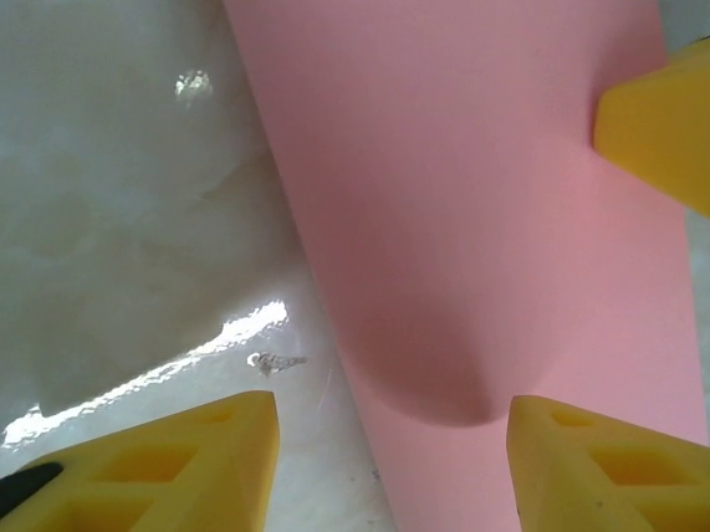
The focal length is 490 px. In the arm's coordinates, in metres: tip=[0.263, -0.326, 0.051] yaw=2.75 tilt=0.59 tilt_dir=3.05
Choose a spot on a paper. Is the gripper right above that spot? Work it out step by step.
Paper: pixel (435, 218)
Where the gripper would land: (344, 367)
Error right in the picture ≈ 0.016 m
Error up in the picture ≈ 0.035 m
Picture right, in the arm's axes = (cos(yaw), sin(yaw)) = (cos(2.75), sin(2.75)) = (-0.924, 0.382)
Picture up, in the arm's axes = (-sin(yaw), cos(yaw)) = (-0.382, -0.924)
Move = error right * picture right + error up * picture up = 0.016 * (-0.924, 0.382) + 0.035 * (-0.382, -0.924) = (-0.028, -0.026) m
New position = tip + move = (0.263, -0.326) + (-0.028, -0.026) = (0.235, -0.352) m
Distance to move = sqrt((-0.028)^2 + (-0.026)^2) = 0.038 m
Lined up (within 0.02 m)? 0.038 >= 0.02, so no
